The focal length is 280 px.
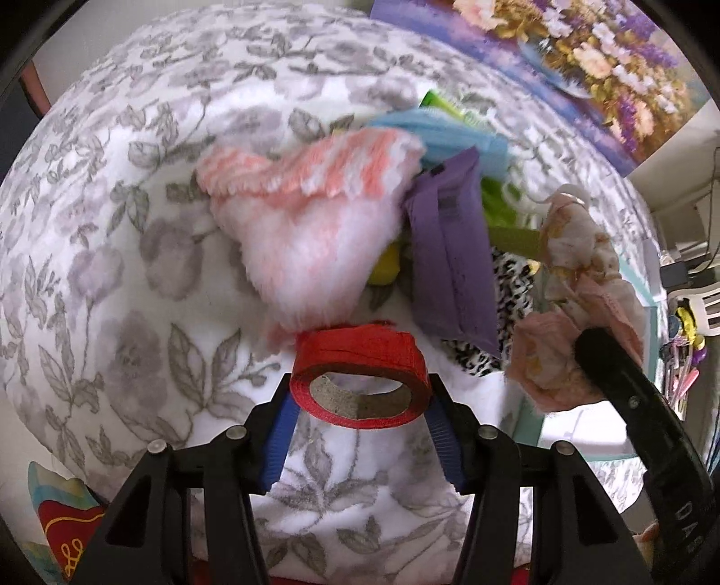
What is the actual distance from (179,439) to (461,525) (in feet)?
0.710

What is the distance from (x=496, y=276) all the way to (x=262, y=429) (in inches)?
6.22

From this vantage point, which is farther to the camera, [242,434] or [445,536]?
[445,536]

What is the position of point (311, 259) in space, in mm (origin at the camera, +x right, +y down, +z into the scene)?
(-18, -19, 105)

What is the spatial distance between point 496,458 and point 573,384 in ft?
0.231

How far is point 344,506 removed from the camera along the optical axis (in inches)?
5.75

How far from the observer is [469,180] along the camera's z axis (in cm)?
10.5

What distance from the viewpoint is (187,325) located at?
0.148 metres

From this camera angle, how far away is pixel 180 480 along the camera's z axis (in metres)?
0.057

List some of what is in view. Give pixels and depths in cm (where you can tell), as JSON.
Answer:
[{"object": "floral blanket", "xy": [113, 279]}, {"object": "red tape roll", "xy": [357, 375]}, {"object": "purple packet", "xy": [450, 252], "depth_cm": 12.5}, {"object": "fluffy pink sock", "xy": [315, 225], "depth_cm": 10.6}]

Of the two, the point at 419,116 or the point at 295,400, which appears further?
the point at 419,116

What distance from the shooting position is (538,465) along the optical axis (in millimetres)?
60

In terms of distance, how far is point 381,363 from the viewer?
9.1 cm

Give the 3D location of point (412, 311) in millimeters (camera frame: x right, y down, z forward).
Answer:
(34, 1, 175)

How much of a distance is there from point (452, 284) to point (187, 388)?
0.165 metres

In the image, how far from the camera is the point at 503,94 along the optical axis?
26.7 centimetres

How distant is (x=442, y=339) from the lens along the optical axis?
180mm

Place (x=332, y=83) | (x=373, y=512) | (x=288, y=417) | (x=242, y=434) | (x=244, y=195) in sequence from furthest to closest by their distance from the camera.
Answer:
(x=332, y=83) > (x=373, y=512) > (x=244, y=195) > (x=288, y=417) > (x=242, y=434)
